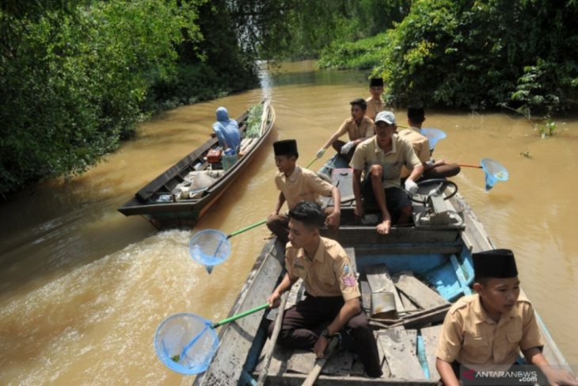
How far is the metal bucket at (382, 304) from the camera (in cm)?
352.1
